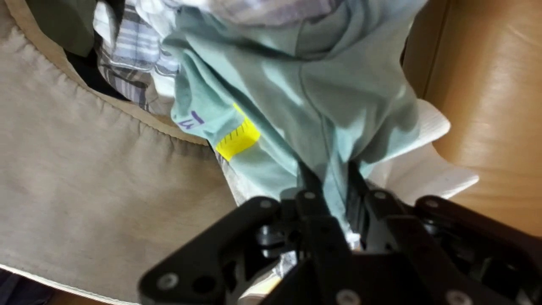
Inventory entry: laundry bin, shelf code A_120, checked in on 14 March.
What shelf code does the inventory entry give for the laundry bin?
A_120
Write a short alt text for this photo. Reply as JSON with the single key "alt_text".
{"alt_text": "A black gripper holding a pale teal garment beside a beige fabric surface"}
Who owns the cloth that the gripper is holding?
The photo can't tell that.
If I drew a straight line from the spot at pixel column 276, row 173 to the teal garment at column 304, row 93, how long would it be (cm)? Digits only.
5.8
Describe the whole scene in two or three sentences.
A dark gripper reaches into view from the bottom and is closed around some bunched-up fabric. More cloth lies behind it, next to a beige fabric surface with a gathered edge. A smooth tan-brown surface shows on the right.
